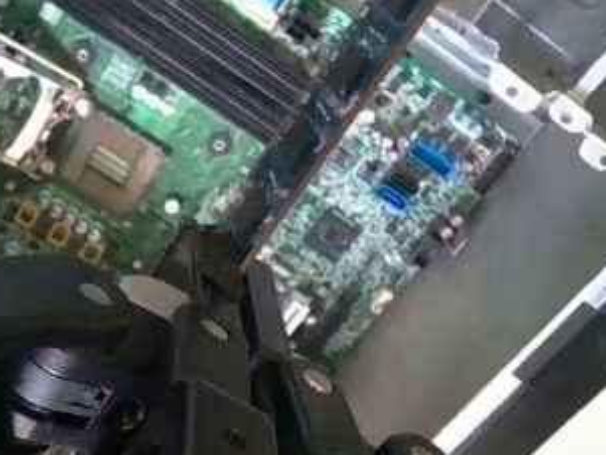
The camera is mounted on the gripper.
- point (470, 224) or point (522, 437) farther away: point (470, 224)
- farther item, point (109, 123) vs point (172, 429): point (109, 123)
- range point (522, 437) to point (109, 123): 9.0 inches
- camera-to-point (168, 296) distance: 5.1 inches
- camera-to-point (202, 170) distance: 15.3 inches
